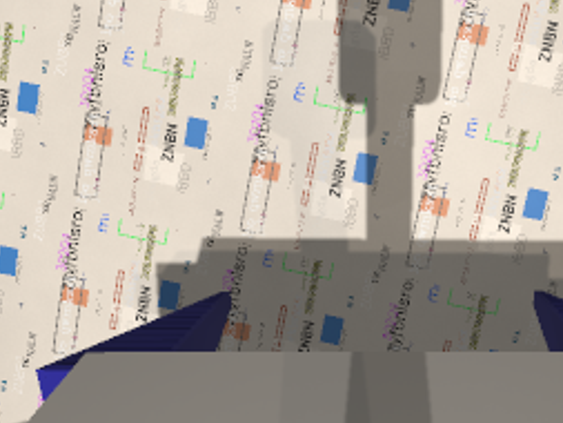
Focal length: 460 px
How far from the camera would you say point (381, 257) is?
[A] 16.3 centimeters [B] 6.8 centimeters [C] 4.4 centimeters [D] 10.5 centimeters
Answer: A
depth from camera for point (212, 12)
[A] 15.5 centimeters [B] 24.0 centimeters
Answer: A
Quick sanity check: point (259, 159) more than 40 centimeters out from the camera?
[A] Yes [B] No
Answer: B
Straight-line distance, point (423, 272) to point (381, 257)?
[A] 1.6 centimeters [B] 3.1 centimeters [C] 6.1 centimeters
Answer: A
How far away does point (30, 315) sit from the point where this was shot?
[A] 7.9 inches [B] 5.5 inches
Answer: A
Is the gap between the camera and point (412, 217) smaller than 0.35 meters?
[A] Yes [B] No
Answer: A
